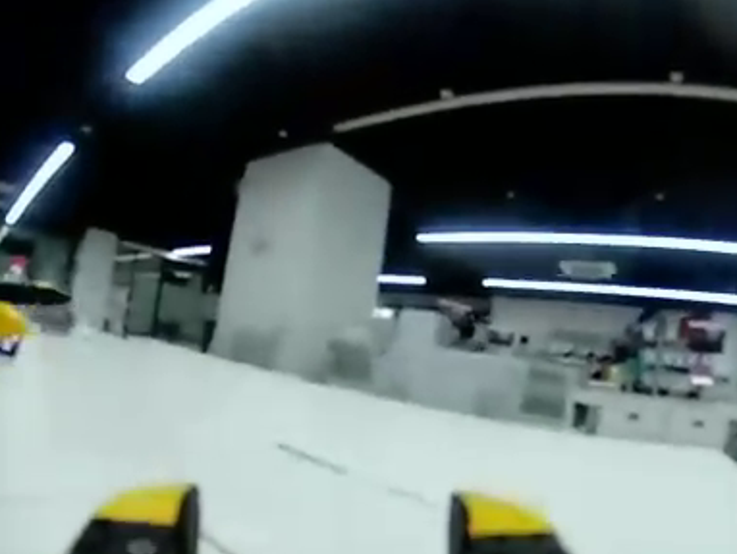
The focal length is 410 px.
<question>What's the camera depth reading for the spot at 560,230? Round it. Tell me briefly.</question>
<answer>Its depth is about 4.4 m.</answer>
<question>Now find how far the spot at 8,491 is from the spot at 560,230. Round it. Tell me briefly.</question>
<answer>It comes to 5.0 m.</answer>
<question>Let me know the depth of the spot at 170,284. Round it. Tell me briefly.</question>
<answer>It's 4.5 m away.</answer>
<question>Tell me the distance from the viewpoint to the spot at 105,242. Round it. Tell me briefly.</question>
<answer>It's about 4.7 m away.</answer>
